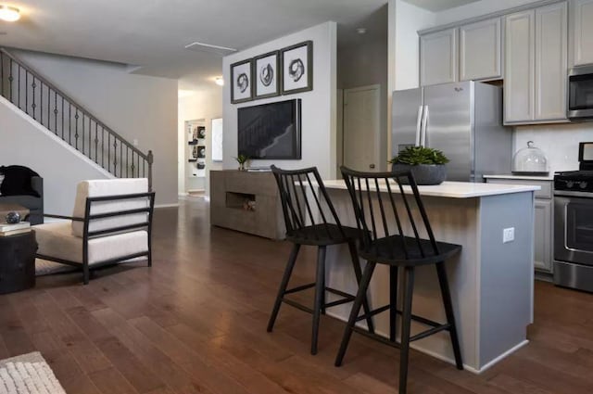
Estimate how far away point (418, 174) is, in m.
2.428
